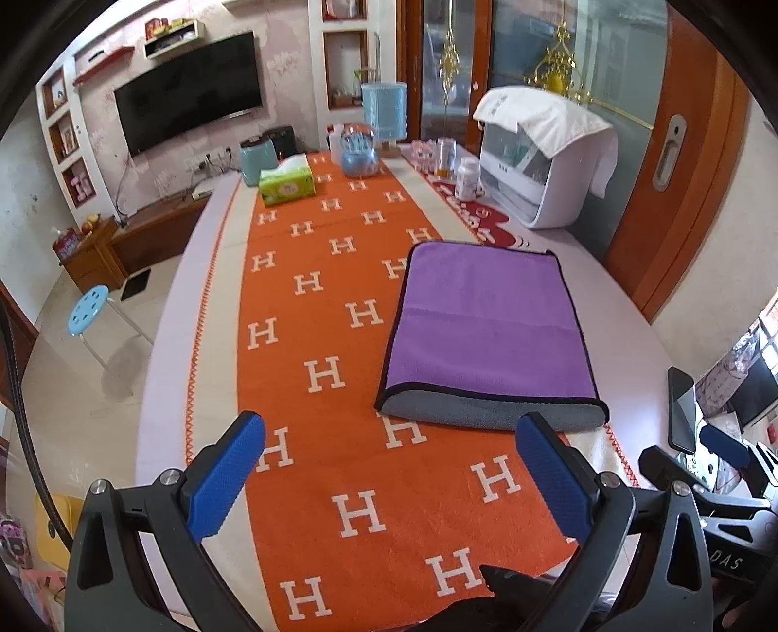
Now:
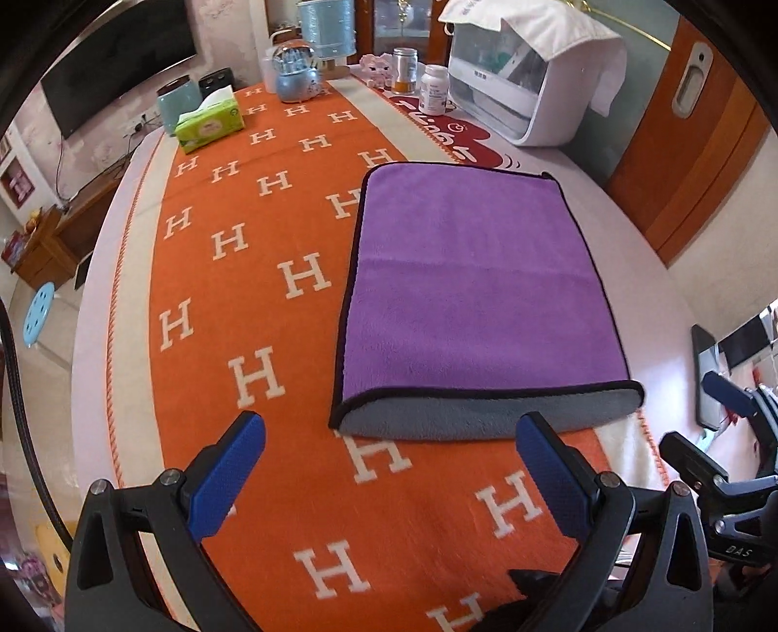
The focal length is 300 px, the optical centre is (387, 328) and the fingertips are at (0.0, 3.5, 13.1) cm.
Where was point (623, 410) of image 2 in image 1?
[588, 421]
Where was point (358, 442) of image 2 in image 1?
[392, 421]
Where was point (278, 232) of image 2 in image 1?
[346, 282]
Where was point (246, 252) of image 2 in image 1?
[322, 292]
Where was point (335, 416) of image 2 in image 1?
[378, 401]
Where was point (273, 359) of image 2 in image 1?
[338, 364]
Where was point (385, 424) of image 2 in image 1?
[412, 409]
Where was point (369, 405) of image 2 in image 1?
[403, 393]
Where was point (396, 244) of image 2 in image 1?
[429, 300]
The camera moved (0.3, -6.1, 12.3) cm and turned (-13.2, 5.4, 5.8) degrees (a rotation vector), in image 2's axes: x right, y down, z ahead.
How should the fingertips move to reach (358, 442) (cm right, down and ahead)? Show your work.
In image 1: (392, 421)
Lens distortion: small
Without the rotation = (392, 421) rotated by (13.2, -5.4, -5.8) degrees = (370, 350)
Shift in y = 350 - 442 = -92 px
Pixels from centre = 350 - 328 = 22 px
Depth = (focal length * move down - pixels from centre * move ahead) / shift = (300 * (-6.1) - 22 * 12.3) / (-92) = (-1830 - 270.6) / (-92) = -2100.6 / (-92) = 22.8 cm
Right of the camera: about -2.3 cm
Down from the camera: about 9.1 cm
Offset = (right, down, depth) - fingertips = (-2.3, 9.1, 22.8) - (0.0, 3.5, 13.1) = (-2.3, 5.6, 9.7) cm
Between the fingers? no
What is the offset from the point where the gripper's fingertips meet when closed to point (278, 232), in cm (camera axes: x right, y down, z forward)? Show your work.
In image 1: (346, 282)
Lens distortion: too large to triangulate
Depth by eye: about 31.4 cm
Right of the camera: about -12.4 cm
Down from the camera: about -11.1 cm
Offset = (right, down, depth) - fingertips = (-12.4, -11.1, 31.4) - (0.0, 3.5, 13.1) = (-12.4, -14.6, 18.3) cm
Between the fingers? no
